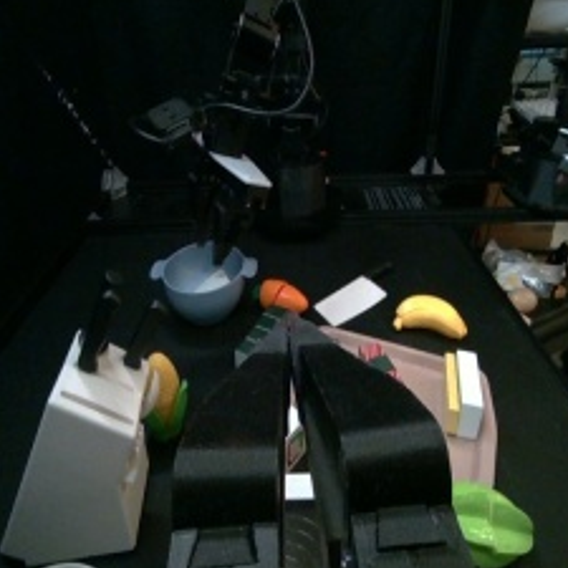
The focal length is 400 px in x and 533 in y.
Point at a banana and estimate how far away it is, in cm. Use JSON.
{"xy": [430, 316], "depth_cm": 49.4}
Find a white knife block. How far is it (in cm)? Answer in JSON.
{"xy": [79, 448], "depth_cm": 28.3}
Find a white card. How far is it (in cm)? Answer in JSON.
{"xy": [349, 301], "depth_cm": 55.2}
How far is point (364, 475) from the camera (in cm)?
7.1
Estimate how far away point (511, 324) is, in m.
0.511
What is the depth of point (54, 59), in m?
0.717
